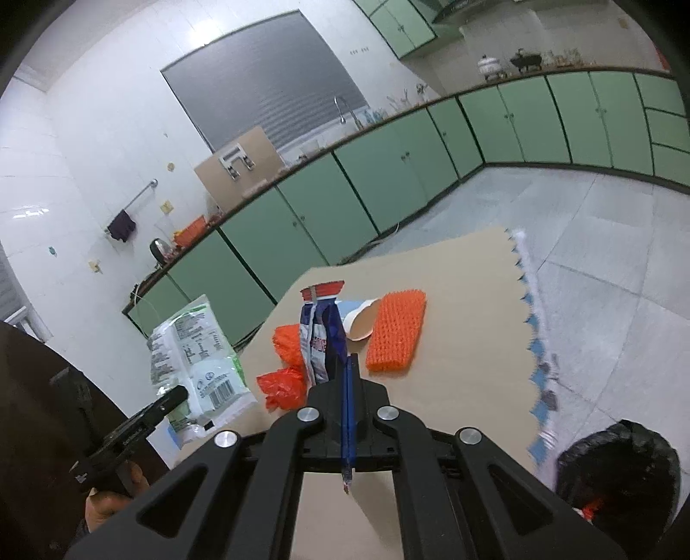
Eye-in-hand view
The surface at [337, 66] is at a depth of 177.1 cm.
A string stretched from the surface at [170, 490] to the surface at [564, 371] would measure 88.7 cm.
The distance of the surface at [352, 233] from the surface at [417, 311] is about 149.1 cm.
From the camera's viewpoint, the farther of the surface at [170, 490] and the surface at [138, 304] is the surface at [138, 304].
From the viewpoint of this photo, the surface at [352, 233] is 178.1 cm away.
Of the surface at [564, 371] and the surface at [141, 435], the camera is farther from the surface at [564, 371].
